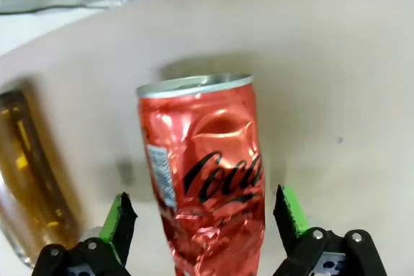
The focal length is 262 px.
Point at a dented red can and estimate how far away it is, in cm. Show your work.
Position in the image: (204, 195)
Edges: (153, 187), (264, 174)
Size in pixels = sqrt((264 - 153)^2 + (187 - 174)^2) = 112 px
Actual size ≈ 4.8 cm
Distance = focal length * actual size / size in pixels = 262 * 4.8 / 112 = 11.2 cm
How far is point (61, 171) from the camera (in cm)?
16.1
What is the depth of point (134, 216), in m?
0.137
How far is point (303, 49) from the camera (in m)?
0.119
